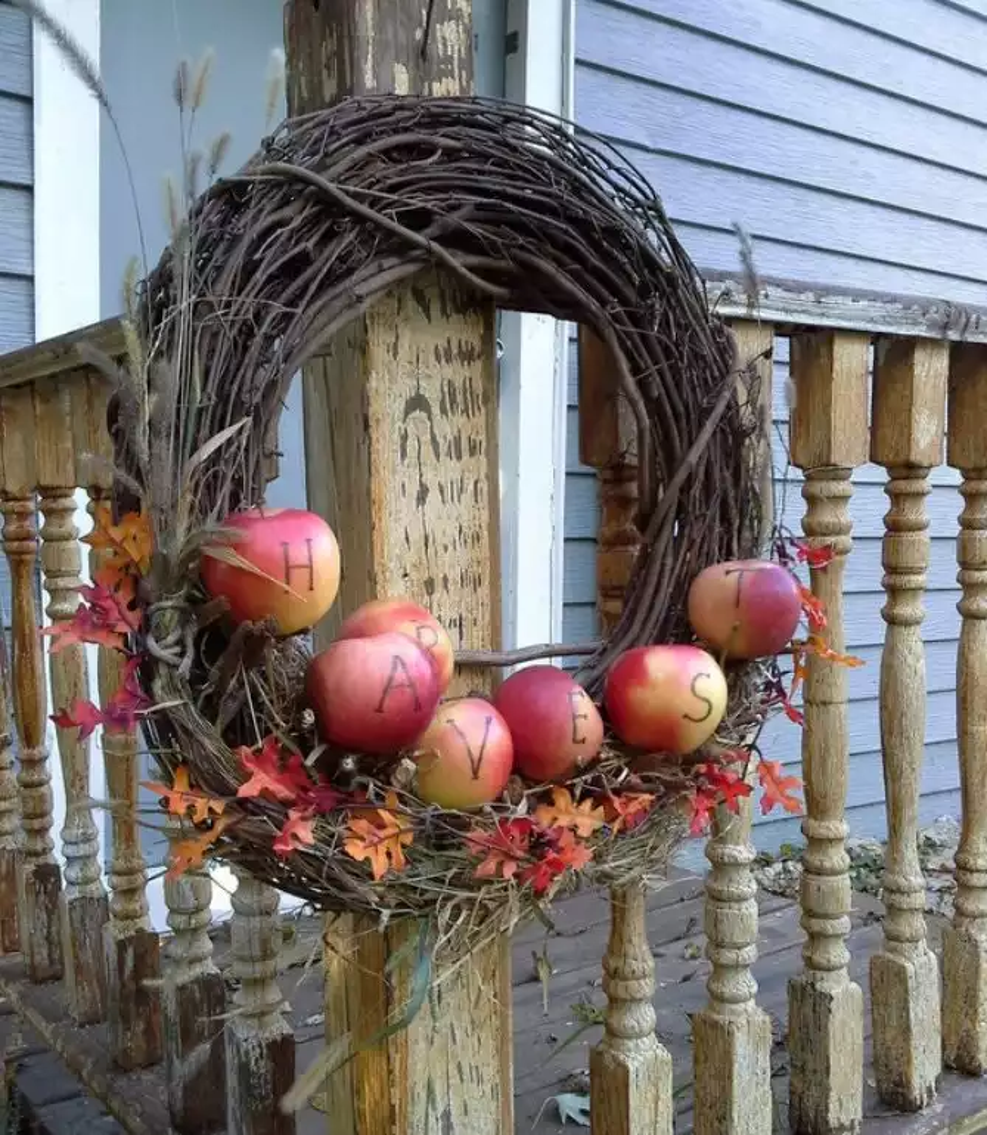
**Pixel column 431, row 537 and the twig wreath at column 220, row 464: which one is nearer to the camera?**
twig wreath at column 220, row 464

**How far off is the apple with letter s at column 666, row 697 from whoever took this picture? Measure in m. Just the number.**
0.984

**Please report the distance between the lens and the red apple at column 276, row 567. Measure in m. Just the number.**
0.902

**Where along the depth axis is pixel column 343, row 18, counting from the camera? Measure in m. Just the number.**
1.061

**Between the apple with letter s at column 666, row 697 and pixel column 431, row 537, what's the distance? Measure in m. Just the number.**
0.204

**How much distance separates the camera from pixel column 775, row 589? Measure in m. Just the number.**
1.024

**the depth at pixel column 443, row 168? Measure in m. Just the number.**
1.002

